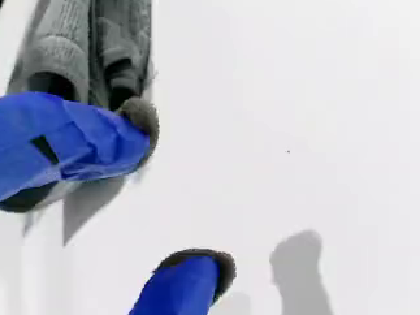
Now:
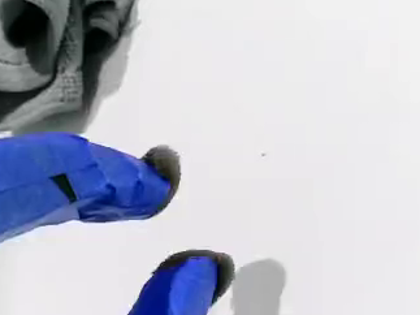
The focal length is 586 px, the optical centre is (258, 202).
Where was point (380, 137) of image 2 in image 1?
[397, 95]
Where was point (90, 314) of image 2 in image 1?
out of view
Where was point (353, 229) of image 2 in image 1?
[388, 193]
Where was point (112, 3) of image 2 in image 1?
[128, 61]
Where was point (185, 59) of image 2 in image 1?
[200, 89]
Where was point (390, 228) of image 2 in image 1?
out of view
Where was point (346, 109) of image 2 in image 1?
[359, 81]
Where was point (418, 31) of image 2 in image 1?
out of view
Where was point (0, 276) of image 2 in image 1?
out of view
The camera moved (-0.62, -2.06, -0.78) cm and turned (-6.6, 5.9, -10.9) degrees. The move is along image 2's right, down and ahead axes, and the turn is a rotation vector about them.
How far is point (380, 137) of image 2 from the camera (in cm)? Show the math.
In image 1: (397, 95)
Lens distortion: small
Without the rotation = (397, 95) rotated by (6.6, -5.9, 10.9) degrees = (362, 50)
Disparity in y = 50 - 137 = -87 px
Pixels from centre = 50 - 202 = -152 px
Depth = (focal length * move down - pixels from centre * move ahead) / disparity = (586 * (-2.06) - (-152) * (-0.78)) / (-87) = (-1207.16 - 118.56) / (-87) = -1325.72 / (-87) = 15.2 cm
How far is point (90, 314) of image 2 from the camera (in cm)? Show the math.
In image 1: out of view, so can't triangulate
Depth: about 21.6 cm
